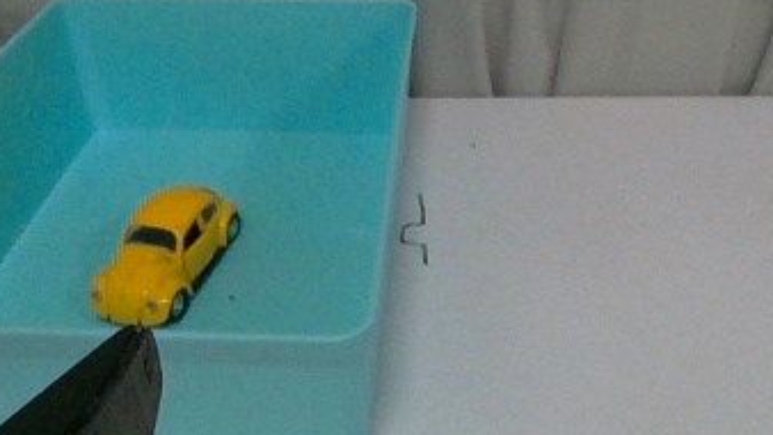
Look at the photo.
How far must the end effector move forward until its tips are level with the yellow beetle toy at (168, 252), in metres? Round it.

0.28 m

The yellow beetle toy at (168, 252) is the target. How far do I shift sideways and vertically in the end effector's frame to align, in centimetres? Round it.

left 14 cm, down 20 cm

